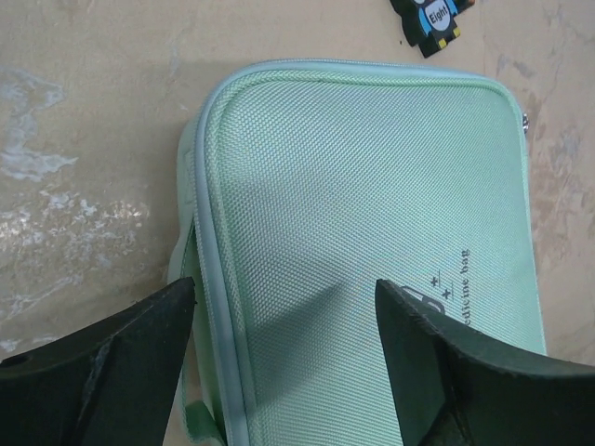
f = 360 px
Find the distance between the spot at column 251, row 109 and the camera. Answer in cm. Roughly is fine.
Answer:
15 cm
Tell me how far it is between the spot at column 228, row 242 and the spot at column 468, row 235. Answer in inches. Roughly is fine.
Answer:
5 in
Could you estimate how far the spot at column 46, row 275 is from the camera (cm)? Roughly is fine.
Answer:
19 cm
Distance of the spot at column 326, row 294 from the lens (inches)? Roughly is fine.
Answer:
6 in
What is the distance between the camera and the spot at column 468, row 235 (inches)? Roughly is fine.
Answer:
8 in
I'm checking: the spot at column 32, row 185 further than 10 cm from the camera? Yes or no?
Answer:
yes
